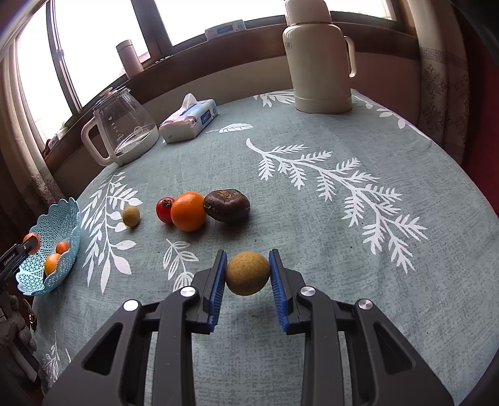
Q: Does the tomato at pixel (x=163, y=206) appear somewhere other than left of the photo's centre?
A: no
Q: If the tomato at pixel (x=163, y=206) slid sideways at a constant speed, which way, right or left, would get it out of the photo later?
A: right
